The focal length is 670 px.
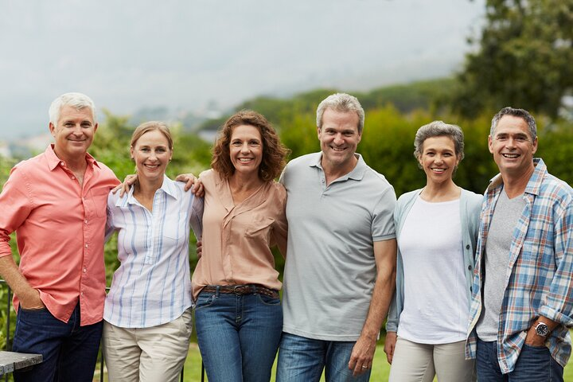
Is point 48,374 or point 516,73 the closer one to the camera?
point 48,374

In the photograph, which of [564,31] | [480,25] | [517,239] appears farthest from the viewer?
[480,25]

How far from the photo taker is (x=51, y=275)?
3617 mm

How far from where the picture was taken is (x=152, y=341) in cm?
360

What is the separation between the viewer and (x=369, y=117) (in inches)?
455

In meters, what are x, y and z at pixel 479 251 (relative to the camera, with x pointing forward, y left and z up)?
(3.36, -0.97, -0.30)

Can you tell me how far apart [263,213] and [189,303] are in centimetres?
64

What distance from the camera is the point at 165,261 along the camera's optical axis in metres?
3.65

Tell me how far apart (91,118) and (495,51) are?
1977 cm

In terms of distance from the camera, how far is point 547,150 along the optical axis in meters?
11.4

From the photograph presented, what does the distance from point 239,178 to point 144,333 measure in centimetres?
98

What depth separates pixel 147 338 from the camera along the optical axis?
362cm

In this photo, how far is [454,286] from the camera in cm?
347

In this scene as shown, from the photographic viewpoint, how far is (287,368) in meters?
3.70

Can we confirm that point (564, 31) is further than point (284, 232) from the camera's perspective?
Yes

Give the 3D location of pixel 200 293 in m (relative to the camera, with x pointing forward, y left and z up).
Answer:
(3.66, 0.47, -0.56)

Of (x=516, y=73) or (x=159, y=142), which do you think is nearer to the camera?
(x=159, y=142)

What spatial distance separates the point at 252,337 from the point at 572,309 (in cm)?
160

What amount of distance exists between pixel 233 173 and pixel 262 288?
0.69 m

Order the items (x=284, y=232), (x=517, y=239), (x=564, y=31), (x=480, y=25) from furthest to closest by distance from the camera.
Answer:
(x=480, y=25)
(x=564, y=31)
(x=284, y=232)
(x=517, y=239)

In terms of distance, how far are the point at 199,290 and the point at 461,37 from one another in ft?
66.0

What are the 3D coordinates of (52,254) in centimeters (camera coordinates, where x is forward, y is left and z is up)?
(360, 125, -34)

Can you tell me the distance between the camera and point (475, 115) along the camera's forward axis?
23.3m
